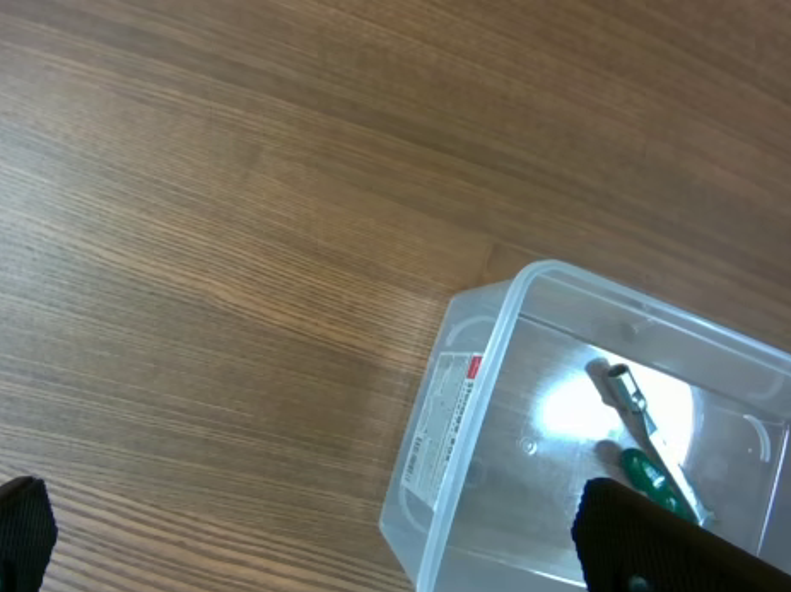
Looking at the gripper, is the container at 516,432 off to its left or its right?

right

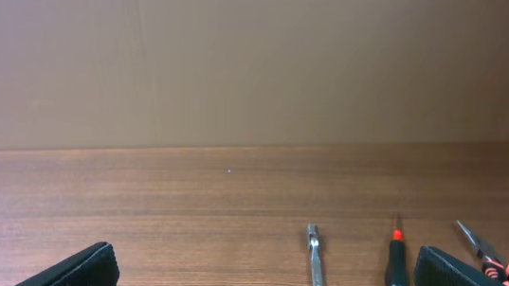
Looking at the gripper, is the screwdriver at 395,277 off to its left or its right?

right

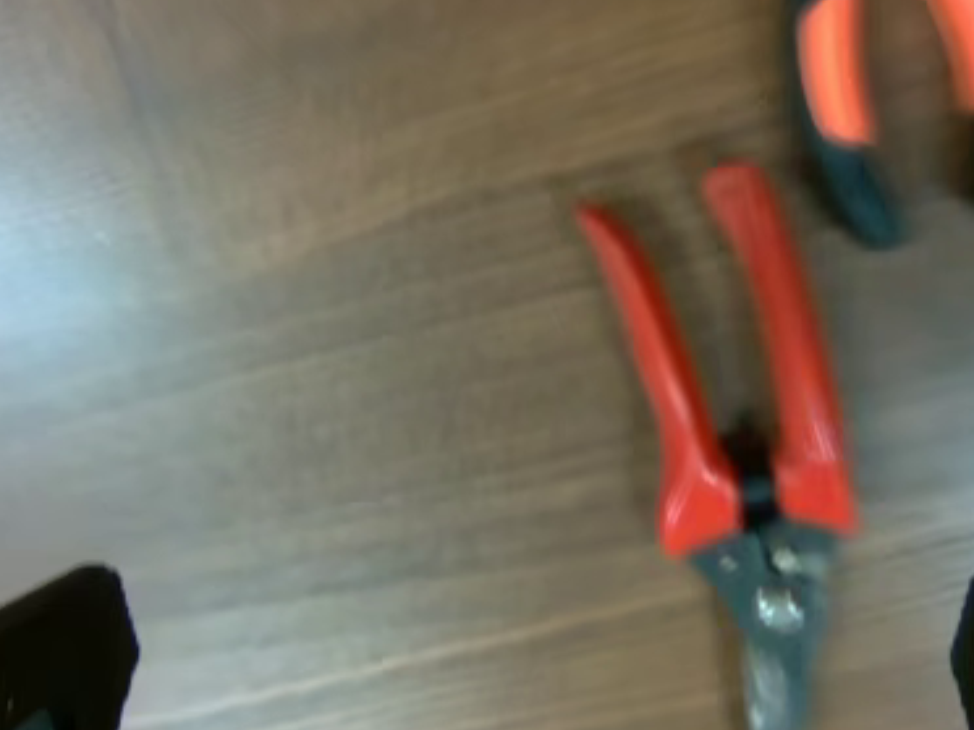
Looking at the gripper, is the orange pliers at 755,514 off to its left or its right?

right

